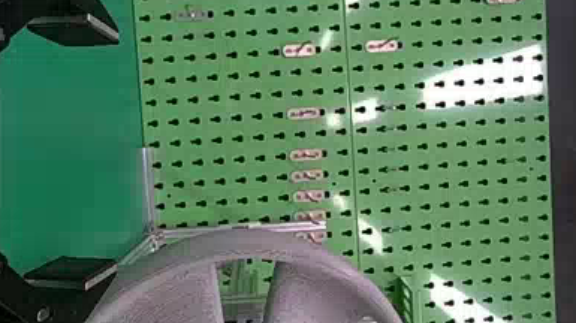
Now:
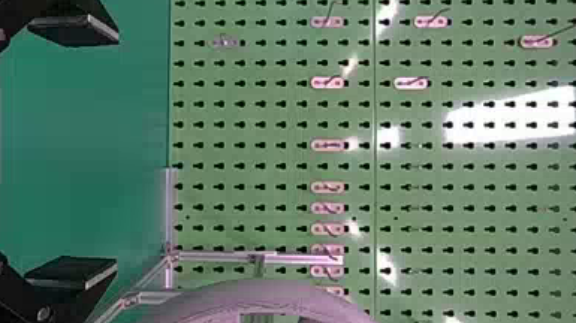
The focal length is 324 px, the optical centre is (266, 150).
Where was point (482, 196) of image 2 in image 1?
[455, 153]
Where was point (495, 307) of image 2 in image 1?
[470, 256]
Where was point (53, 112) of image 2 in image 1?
[10, 89]
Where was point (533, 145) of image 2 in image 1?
[500, 100]
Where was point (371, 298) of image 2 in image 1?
[355, 258]
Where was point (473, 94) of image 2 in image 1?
[443, 54]
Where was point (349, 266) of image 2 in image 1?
[332, 230]
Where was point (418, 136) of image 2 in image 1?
[391, 99]
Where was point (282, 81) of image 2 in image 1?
[253, 51]
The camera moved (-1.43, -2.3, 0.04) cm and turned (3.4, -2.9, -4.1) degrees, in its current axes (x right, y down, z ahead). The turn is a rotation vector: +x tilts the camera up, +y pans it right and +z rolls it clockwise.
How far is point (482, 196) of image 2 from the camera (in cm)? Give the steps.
Same point in image 1: (455, 153)
Lens distortion: small
Without the rotation = (455, 153) rotated by (-3.4, 2.9, 4.1) degrees = (477, 187)
Parallax in y = 187 - 196 = -9 px, too small to triangulate
Depth: about 76.6 cm
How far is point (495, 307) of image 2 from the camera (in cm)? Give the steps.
Same point in image 1: (470, 256)
Lens distortion: small
Without the rotation = (470, 256) rotated by (-3.4, 2.9, 4.1) degrees = (489, 298)
Parallax in y = 298 - 307 = -9 px, too small to triangulate
Depth: about 75.9 cm
